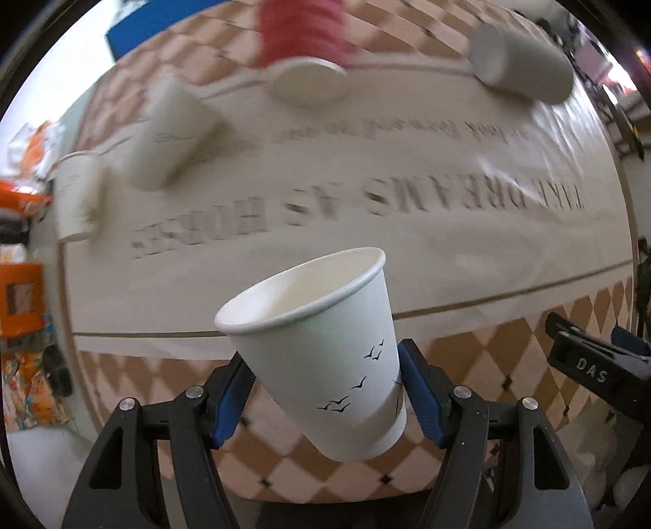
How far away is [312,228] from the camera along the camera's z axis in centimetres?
18.1

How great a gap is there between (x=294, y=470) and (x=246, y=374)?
6.68 inches

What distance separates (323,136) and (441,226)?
11.7cm

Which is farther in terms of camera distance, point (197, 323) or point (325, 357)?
point (197, 323)

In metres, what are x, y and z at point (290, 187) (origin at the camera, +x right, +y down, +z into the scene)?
(-0.028, -0.068, 0.182)

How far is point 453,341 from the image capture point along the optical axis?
0.577 feet

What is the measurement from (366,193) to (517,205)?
14.1 cm

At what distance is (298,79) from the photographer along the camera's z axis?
0.140m

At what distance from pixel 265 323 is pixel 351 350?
0.028m

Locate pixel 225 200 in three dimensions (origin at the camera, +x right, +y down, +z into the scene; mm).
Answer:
(-83, -62, 185)

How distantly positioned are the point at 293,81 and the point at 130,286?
9.29 inches

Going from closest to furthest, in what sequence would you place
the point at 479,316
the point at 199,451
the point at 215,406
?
the point at 199,451 → the point at 215,406 → the point at 479,316

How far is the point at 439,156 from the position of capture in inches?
6.84

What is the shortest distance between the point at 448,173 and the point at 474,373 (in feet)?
0.550

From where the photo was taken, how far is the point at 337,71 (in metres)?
0.134

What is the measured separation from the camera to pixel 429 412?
2.79 inches

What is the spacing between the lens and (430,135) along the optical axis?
174 mm

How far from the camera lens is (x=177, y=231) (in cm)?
18.9

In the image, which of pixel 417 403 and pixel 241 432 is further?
pixel 241 432

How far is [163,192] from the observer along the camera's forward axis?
18.9 centimetres

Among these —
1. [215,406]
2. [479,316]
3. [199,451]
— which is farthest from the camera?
[479,316]

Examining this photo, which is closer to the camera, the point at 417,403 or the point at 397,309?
the point at 417,403

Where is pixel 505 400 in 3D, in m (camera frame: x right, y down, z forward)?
(0.171, 0.118, 0.173)
